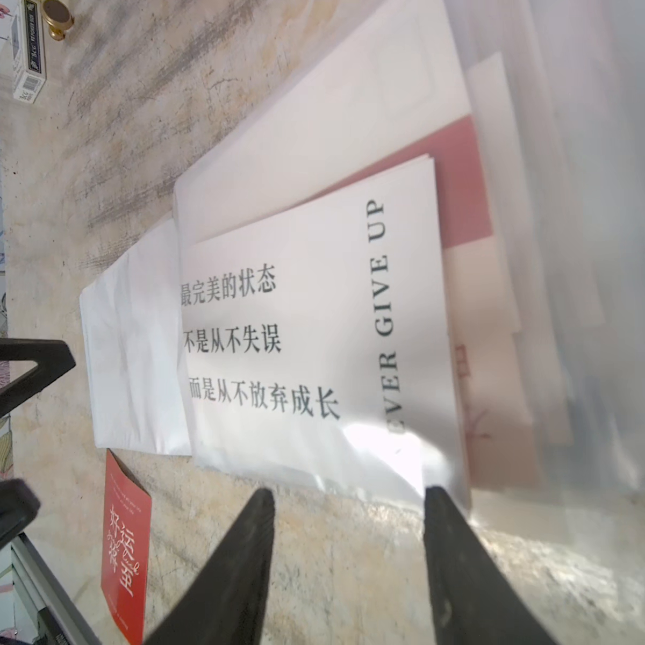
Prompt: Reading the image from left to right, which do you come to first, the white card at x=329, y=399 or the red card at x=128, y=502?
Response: the red card

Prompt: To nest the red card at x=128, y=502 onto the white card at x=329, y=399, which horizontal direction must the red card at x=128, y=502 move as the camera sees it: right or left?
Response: right

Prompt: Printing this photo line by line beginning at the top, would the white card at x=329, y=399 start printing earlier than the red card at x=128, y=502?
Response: yes

